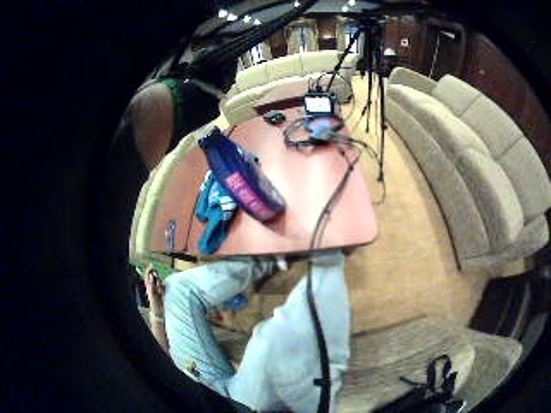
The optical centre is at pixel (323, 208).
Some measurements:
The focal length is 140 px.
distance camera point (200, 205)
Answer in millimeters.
329

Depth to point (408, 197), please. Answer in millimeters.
865

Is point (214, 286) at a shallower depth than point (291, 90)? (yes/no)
yes

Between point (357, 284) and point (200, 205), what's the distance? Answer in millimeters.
800

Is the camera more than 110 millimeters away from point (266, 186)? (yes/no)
yes

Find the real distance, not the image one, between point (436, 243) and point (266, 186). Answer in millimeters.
1016

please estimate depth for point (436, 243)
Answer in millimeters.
717

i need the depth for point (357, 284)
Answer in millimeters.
690

